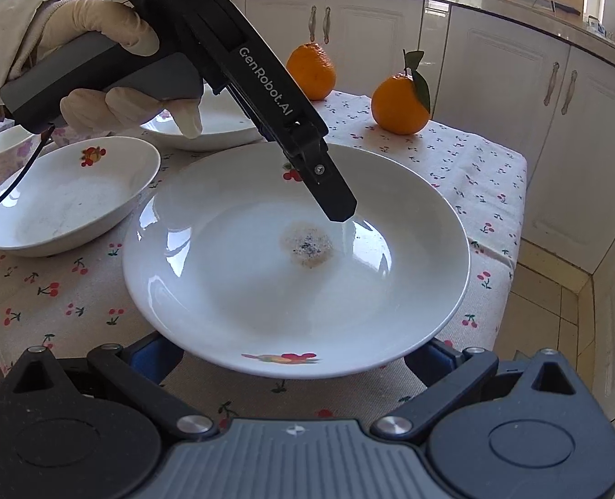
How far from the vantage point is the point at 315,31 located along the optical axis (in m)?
1.063

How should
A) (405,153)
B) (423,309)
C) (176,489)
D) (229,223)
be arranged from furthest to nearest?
(405,153) → (229,223) → (423,309) → (176,489)

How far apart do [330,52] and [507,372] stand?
1.256 m

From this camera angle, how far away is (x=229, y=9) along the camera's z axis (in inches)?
4.36

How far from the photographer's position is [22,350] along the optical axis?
0.146 meters

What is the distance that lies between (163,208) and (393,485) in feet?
0.555

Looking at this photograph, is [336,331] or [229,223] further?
[229,223]

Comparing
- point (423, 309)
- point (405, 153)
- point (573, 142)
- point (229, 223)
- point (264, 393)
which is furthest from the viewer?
point (573, 142)

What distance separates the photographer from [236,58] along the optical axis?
11.7 centimetres

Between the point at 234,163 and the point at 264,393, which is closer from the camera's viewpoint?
the point at 264,393

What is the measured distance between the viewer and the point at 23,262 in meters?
0.198

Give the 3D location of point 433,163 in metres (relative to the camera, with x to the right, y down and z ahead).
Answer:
(0.147, -0.099, 0.367)

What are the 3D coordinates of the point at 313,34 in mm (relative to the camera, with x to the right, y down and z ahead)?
(27, -797, 1077)

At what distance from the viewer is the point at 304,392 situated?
0.156 metres

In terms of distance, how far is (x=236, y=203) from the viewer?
205mm

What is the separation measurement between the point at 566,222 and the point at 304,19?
46.24 inches

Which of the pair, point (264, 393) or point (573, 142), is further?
point (573, 142)

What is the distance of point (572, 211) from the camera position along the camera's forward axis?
85.7 cm

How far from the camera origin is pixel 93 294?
189 millimetres

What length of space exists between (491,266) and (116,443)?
0.859ft

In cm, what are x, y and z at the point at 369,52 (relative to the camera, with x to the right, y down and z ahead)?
(21.7, -67.1, 100.6)

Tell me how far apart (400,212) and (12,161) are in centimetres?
38.9

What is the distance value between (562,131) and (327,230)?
101.0cm
